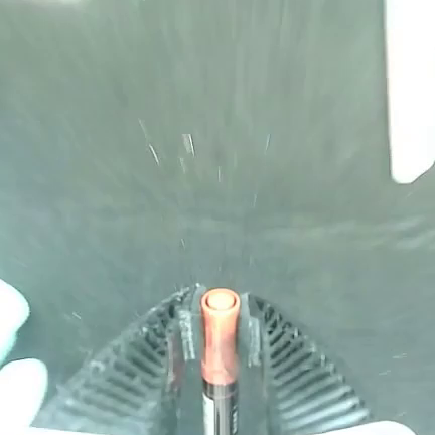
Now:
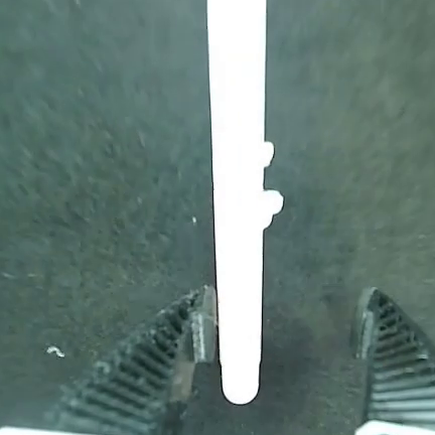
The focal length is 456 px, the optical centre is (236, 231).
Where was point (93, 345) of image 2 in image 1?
hidden
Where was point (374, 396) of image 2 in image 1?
on the gripper
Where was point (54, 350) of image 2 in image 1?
hidden
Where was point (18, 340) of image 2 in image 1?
hidden
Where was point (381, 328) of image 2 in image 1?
on the gripper
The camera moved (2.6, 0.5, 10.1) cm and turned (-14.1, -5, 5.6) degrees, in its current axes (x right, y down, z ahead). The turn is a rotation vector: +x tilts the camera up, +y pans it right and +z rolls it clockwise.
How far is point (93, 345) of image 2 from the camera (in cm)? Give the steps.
Same point in image 1: hidden, so can't triangulate
Depth by eye ≈ 16.6 cm
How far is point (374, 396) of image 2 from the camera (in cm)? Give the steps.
Same point in image 1: it moves with the camera, so can't triangulate
Depth by eye ≈ 9.1 cm
